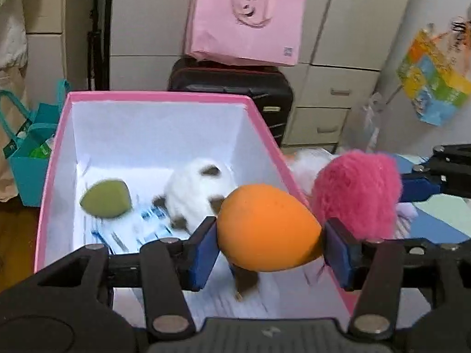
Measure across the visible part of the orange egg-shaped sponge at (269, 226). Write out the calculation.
Real size ≈ 3.9 cm
Endpoints: (268, 184), (271, 272)
Size in pixels = √((271 − 268)² + (272 − 184)²) = 88 px
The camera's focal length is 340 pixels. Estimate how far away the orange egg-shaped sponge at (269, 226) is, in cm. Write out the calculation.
Depth = focal length × real size / size in pixels = 340 × 3.9 / 88 = 15.1 cm
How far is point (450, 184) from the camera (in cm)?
19.4
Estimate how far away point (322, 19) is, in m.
1.117
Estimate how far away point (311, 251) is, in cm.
14.2
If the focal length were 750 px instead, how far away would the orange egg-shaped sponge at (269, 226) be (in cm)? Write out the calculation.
Depth = focal length × real size / size in pixels = 750 × 3.9 / 88 = 33.2 cm
